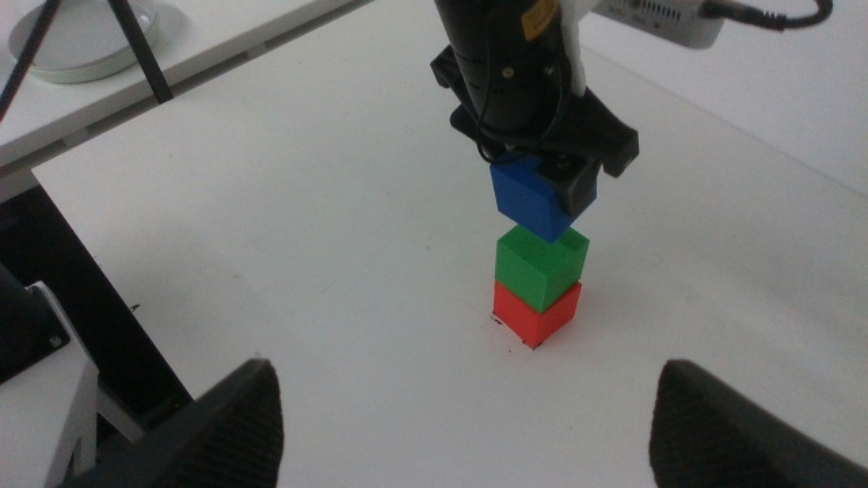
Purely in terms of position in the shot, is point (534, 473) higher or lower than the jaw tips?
Lower.

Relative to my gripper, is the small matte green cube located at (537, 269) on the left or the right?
Right.

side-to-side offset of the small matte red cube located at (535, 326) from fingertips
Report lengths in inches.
Right: 2.8 inches.

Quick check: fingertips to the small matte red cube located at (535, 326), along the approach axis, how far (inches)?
13.2 inches.

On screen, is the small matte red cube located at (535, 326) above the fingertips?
Yes.

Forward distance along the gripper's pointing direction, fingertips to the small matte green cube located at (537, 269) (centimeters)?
30.4 centimeters.

